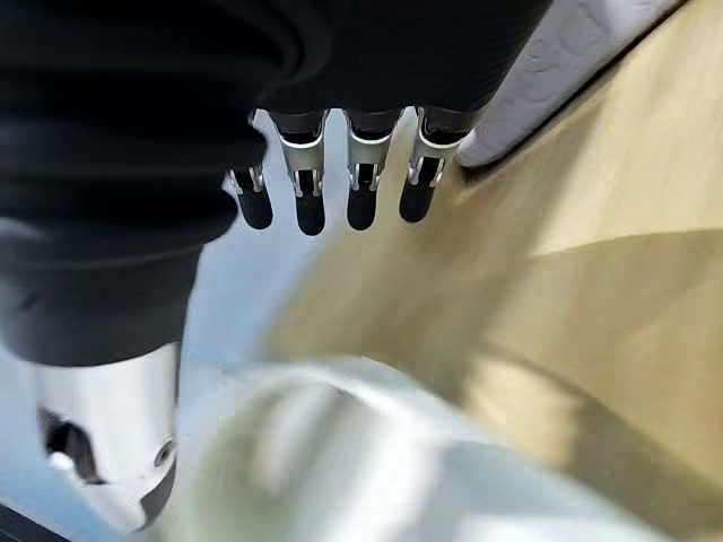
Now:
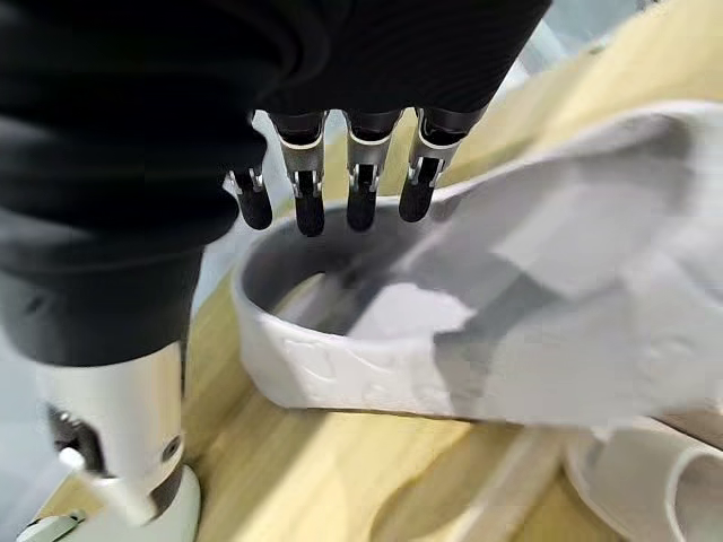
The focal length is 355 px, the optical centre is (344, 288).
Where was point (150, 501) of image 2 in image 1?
on the gripper
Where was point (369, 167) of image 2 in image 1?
on the gripper
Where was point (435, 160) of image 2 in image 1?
on the gripper
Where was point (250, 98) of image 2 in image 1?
on the gripper
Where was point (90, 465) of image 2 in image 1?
on the gripper
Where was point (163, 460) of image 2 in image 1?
on the gripper
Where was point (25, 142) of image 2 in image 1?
on the gripper
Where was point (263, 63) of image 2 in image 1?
on the gripper
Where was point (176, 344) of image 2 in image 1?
on the gripper
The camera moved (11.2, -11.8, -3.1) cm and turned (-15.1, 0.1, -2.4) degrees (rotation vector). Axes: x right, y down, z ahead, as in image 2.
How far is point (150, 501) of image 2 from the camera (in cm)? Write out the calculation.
Same point in image 1: it moves with the camera, so can't triangulate
Estimated depth ≈ 8.1 cm
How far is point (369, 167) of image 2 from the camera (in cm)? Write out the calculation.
Same point in image 1: it moves with the camera, so can't triangulate
Estimated depth ≈ 14.4 cm
